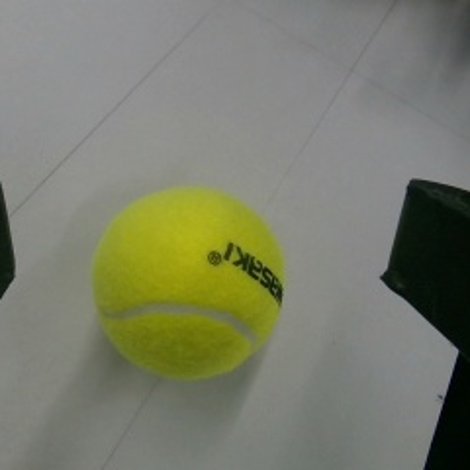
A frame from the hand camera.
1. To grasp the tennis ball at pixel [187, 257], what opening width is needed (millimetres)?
Best guess: 60 mm.
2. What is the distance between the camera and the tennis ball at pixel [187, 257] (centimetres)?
12.1 cm or so.
